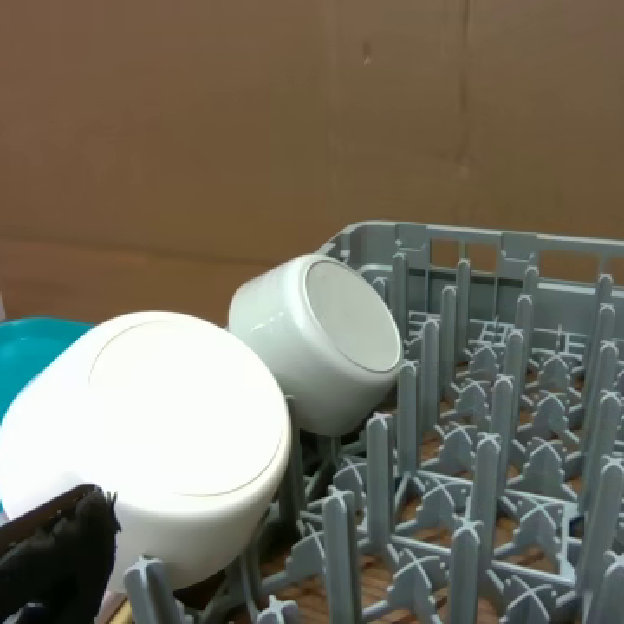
> 26 centimeters forward along the gripper axis — would that still leave it short of the white cup @ <148, 416>? Reply YES or NO.
NO
> Compared with the jaws, is the white cup @ <148, 416> on the left or the right? Tell me briefly.
Left.
